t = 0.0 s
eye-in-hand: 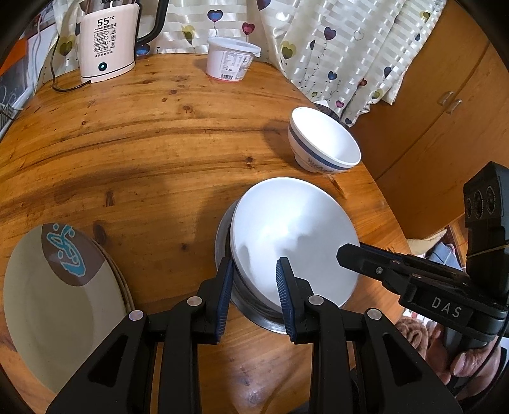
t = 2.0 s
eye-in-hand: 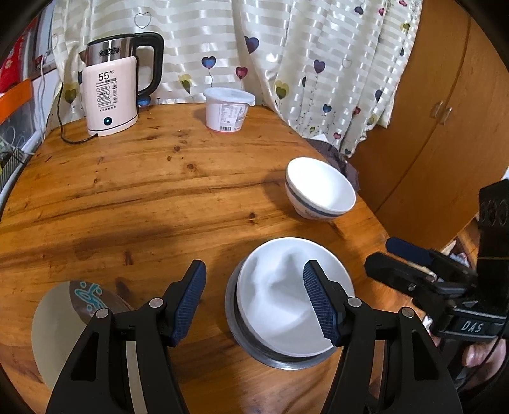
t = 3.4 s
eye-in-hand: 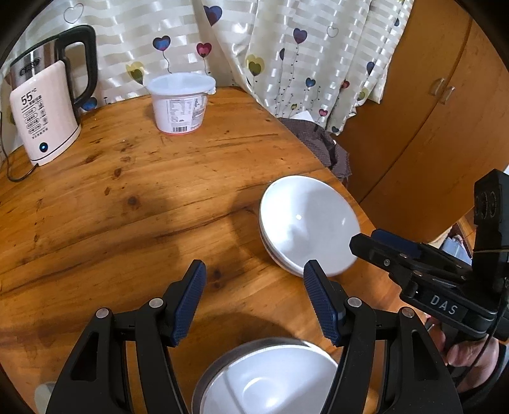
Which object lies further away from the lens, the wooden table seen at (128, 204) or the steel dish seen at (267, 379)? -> wooden table
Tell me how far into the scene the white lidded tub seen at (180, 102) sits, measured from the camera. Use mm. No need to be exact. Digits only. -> 247
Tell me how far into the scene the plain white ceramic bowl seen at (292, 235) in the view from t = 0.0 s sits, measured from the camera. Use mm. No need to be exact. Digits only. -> 174
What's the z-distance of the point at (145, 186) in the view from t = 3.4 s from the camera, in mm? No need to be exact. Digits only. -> 230
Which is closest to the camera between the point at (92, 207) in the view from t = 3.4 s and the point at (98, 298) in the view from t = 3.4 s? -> point at (98, 298) in the view from t = 3.4 s
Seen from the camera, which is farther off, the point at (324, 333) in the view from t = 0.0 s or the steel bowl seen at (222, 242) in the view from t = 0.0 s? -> steel bowl seen at (222, 242) in the view from t = 0.0 s
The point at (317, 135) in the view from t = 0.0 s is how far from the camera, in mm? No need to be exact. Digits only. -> 273
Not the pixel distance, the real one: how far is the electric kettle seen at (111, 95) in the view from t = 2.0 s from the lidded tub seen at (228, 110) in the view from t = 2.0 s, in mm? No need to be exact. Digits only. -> 268
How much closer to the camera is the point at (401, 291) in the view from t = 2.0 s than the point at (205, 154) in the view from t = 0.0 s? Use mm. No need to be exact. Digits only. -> 135
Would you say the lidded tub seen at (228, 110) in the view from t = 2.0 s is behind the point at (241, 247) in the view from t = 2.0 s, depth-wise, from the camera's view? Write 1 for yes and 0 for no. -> 1
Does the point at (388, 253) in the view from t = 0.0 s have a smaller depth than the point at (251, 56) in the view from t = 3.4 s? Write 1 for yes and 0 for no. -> 1
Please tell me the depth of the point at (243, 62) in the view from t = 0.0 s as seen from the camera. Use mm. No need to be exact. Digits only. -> 314
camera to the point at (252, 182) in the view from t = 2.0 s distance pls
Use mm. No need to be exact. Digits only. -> 324
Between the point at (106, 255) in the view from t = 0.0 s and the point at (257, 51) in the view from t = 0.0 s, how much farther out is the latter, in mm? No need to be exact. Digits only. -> 187
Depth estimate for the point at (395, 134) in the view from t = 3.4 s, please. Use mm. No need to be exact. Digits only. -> 638
